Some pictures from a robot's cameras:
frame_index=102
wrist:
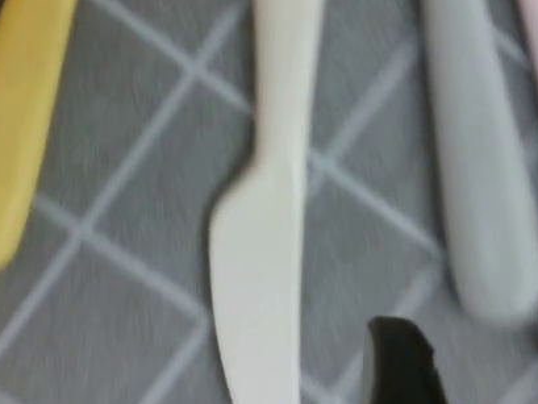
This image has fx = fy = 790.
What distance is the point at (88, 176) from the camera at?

19.3 cm

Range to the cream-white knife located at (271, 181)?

19.4 cm

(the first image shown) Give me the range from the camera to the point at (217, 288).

20.2 cm

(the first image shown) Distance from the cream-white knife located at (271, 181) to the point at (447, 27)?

5.6 cm

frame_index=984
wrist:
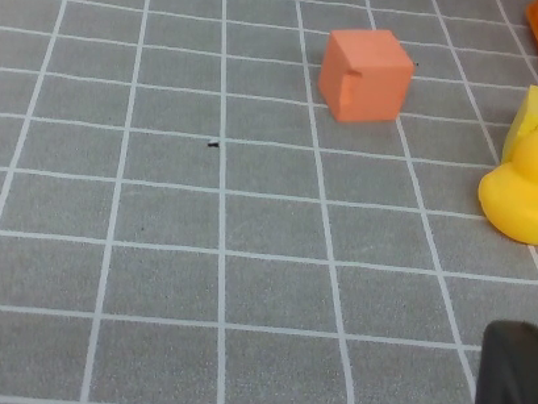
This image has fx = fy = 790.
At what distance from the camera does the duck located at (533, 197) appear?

38.5 cm

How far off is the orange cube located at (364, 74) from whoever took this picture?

42.3 cm

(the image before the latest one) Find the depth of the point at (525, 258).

20.5 cm

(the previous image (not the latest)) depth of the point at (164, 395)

21.0 cm

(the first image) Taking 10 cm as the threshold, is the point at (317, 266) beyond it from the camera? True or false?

true

